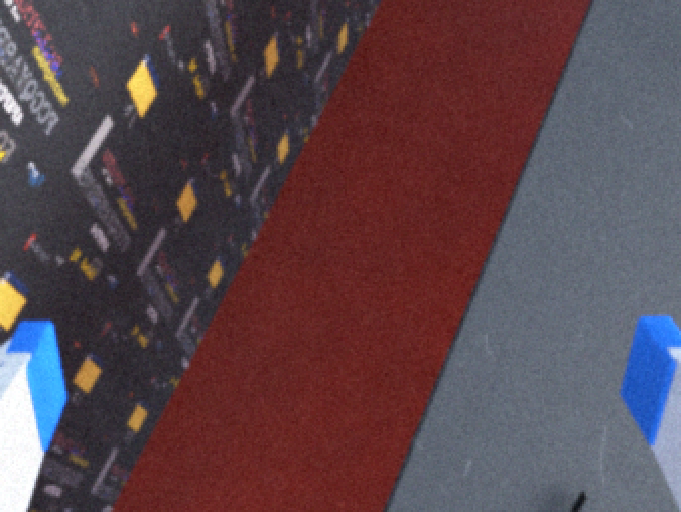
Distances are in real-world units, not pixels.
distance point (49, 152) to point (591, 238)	366mm
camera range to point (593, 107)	465mm
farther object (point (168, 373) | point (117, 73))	point (168, 373)
